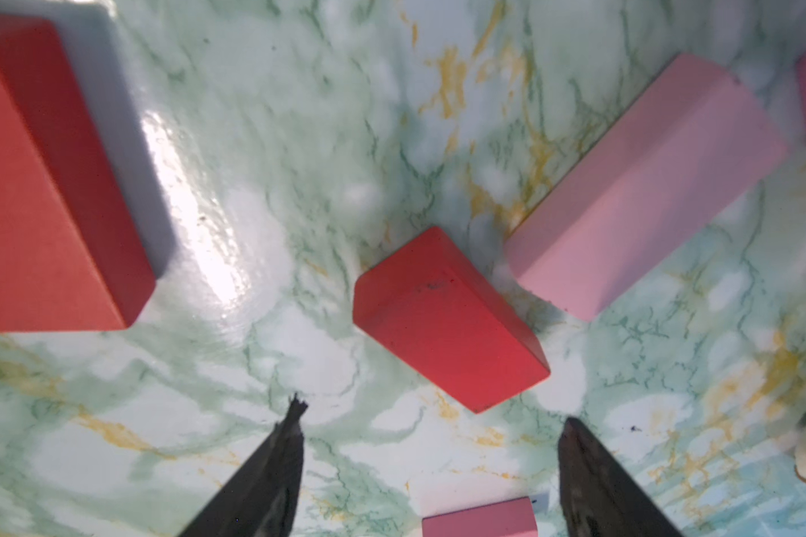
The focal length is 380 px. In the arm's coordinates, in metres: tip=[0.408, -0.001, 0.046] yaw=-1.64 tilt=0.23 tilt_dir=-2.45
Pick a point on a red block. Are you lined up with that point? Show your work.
Red block: pixel (444, 320)
Where the gripper would land: (413, 367)
Offset right in the picture ~ 0.009 m
Offset up in the picture ~ 0.018 m
Picture right, in the arm's axes = (cos(yaw), sin(yaw)) = (cos(-1.64), sin(-1.64)) = (-0.069, -0.998)
Picture up, in the arm's axes = (-sin(yaw), cos(yaw)) = (0.998, -0.069)
Move = offset right * picture right + offset up * picture up = 0.009 * (-0.069, -0.998) + 0.018 * (0.998, -0.069) = (0.017, -0.010) m
Goal = tip + move = (0.408, -0.001) + (0.017, -0.010) = (0.425, -0.011) m
Distance to move = sqrt(0.017**2 + (-0.010)**2) = 0.01972 m
Lined up (within 0.02 m)? 0.01972 < 0.02, so yes
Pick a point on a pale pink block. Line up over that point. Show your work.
Pale pink block: pixel (640, 185)
Where the gripper would land: (413, 367)
Offset right in the picture ~ 0.050 m
Offset up in the picture ~ 0.054 m
Picture right, in the arm's axes = (cos(yaw), sin(yaw)) = (cos(-1.64), sin(-1.64)) = (-0.069, -0.998)
Picture up, in the arm's axes = (-sin(yaw), cos(yaw)) = (0.998, -0.069)
Move = offset right * picture right + offset up * picture up = 0.050 * (-0.069, -0.998) + 0.054 * (0.998, -0.069) = (0.050, -0.054) m
Goal = tip + move = (0.408, -0.001) + (0.050, -0.054) = (0.458, -0.055) m
Distance to move = sqrt(0.050**2 + (-0.054)**2) = 0.074 m
Lined up before moving (within 0.02 m)? 0.074 >= 0.02, so no
